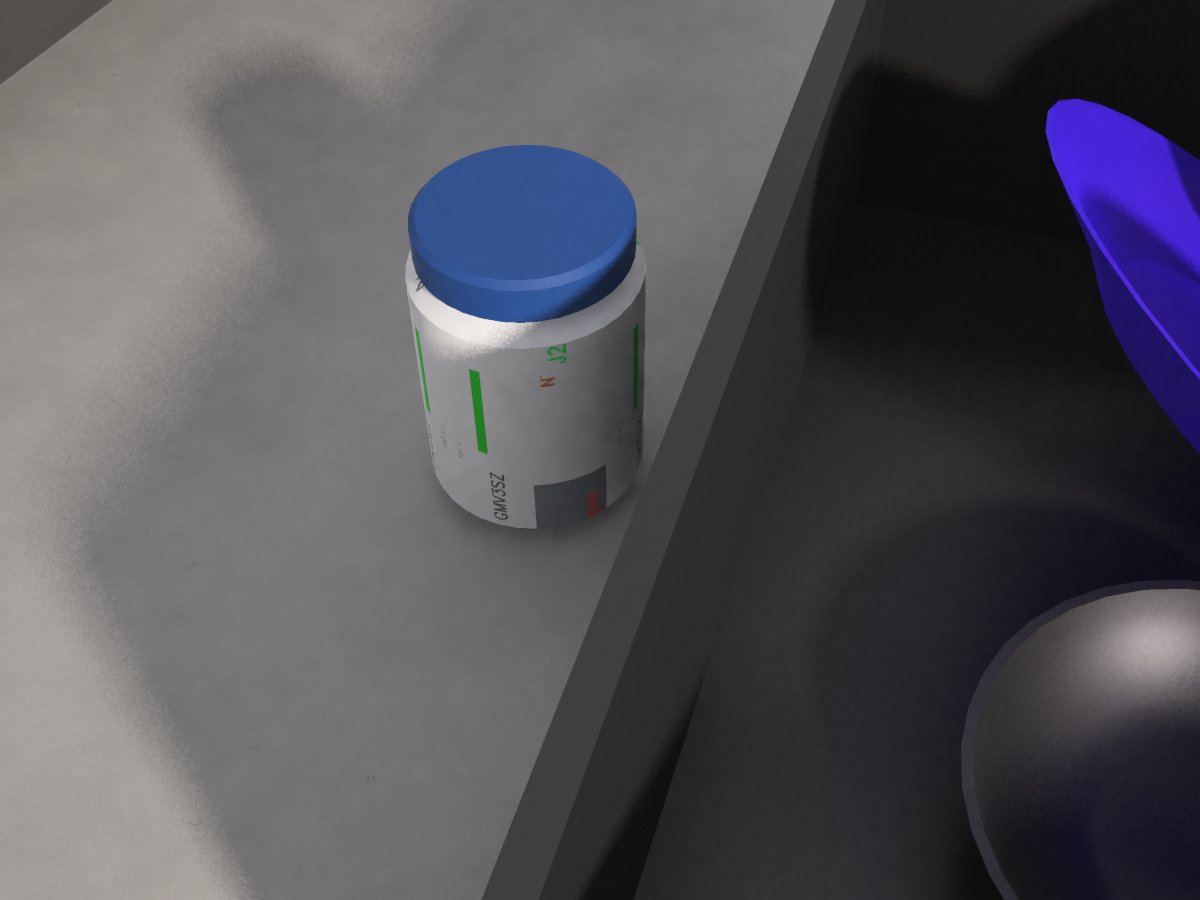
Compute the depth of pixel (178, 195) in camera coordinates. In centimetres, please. ~56.2 cm
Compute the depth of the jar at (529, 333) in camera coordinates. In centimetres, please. ~38.2 cm
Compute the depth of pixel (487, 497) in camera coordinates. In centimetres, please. ~43.3 cm
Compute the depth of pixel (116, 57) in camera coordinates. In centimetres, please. ~62.8 cm
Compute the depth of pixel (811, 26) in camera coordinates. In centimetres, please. ~63.7 cm
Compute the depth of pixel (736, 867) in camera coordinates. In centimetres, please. ~36.7 cm
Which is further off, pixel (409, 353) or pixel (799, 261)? Pixel (409, 353)
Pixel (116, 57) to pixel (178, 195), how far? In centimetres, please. ~10.9 cm
